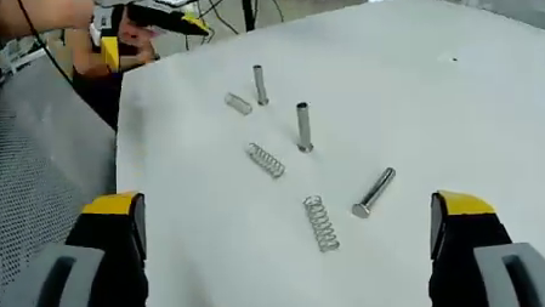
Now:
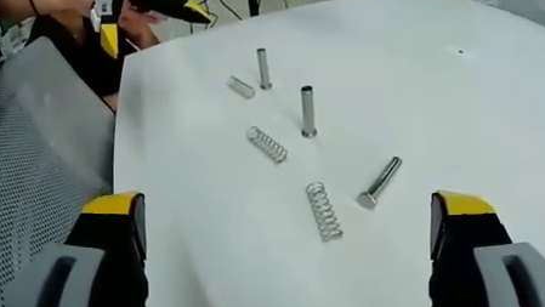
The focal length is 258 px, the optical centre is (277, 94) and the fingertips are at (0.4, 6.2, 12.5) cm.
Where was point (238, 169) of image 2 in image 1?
[237, 184]
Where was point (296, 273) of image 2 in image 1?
[295, 282]
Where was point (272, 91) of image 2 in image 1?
[269, 107]
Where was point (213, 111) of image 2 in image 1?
[211, 127]
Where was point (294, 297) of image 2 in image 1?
[292, 304]
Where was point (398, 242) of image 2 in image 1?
[392, 250]
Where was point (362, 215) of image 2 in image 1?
[357, 225]
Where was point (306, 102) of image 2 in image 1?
[302, 118]
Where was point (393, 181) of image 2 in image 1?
[386, 191]
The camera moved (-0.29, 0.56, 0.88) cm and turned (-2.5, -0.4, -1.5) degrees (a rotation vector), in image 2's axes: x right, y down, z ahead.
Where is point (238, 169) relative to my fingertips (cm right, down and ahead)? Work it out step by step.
Same point in image 1: (237, 184)
Lens distortion: small
With the camera's turn undone = (237, 184) rotated by (2.5, 0.4, 1.5) degrees = (237, 170)
Parallax in x = 237 − 238 = -1 px, too small to triangulate
Depth by eye ≈ 24.3 cm
Right of the camera ≈ -3.9 cm
Down from the camera ≈ 7.3 cm
Offset = (right, down, depth) − fingertips = (-3.9, 7.3, 24.3) − (0.4, 6.2, 12.5) = (-4.3, 1.1, 11.8) cm
Between the fingers? no
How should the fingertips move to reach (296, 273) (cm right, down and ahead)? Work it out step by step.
Same point in image 1: (295, 282)
Lens distortion: too large to triangulate
Depth by eye ≈ 14.7 cm
Right of the camera ≈ 1.3 cm
Down from the camera ≈ 12.5 cm
Offset = (right, down, depth) − fingertips = (1.3, 12.5, 14.7) − (0.4, 6.2, 12.5) = (0.9, 6.3, 2.2) cm
Between the fingers? no
